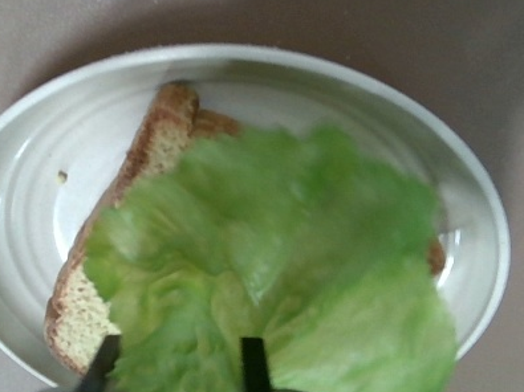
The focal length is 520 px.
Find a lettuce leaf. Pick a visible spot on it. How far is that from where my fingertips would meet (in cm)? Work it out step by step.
Where the fingertips would meet: pixel (185, 367), depth ≈ 16.4 cm
Lettuce leaf: pixel (288, 239), depth ≈ 14.4 cm
Forward = object depth − fingertip depth = 14.4 − 16.4 = -2.0 cm
Right of the fingertips ≈ 3.0 cm
Down from the fingertips ≈ -4.3 cm
Straight-line distance = √(forward² + right² + down²) = √((-2.0)² + 3.0² + (-4.3)²) = 5.6 cm
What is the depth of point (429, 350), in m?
0.140
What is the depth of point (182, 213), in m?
0.144
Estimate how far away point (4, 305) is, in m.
0.218
